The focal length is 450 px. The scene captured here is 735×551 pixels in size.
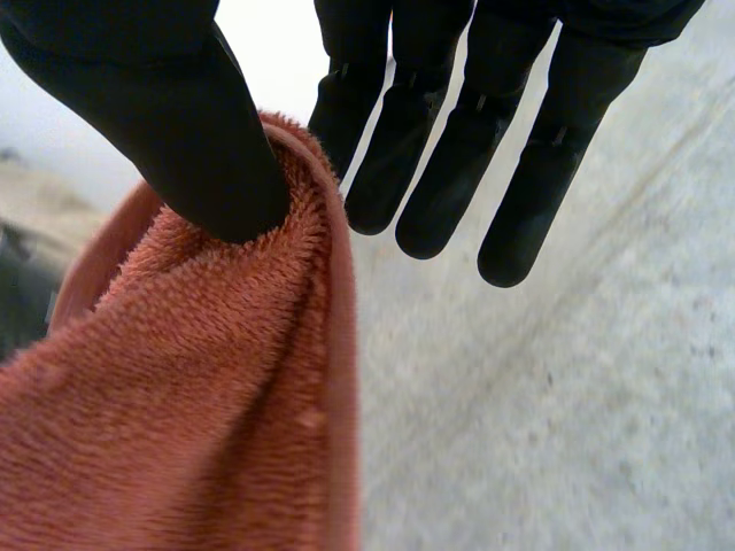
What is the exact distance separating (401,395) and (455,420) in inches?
3.40

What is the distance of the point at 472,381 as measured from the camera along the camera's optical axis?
631mm

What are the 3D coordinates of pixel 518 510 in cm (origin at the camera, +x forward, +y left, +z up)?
(54.9, -19.0, -29.2)

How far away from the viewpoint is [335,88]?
0.461ft

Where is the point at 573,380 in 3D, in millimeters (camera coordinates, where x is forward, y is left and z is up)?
(575, -268, -139)

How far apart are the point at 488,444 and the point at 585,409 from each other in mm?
129

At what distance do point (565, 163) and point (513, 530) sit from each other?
1.819 feet

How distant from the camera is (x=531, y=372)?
602 millimetres

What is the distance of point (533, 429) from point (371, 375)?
0.242m

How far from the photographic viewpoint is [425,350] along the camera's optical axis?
0.677 metres

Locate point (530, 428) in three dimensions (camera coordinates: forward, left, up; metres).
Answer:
(0.576, -0.213, -0.201)

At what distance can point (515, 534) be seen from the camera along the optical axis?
1.775 feet

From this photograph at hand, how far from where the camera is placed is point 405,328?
0.703 m

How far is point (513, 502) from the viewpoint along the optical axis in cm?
55.4

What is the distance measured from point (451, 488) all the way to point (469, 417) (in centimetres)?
9.4

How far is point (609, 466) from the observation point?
0.523 m

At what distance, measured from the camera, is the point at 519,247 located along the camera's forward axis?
12.8cm

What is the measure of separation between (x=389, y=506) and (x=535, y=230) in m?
0.590
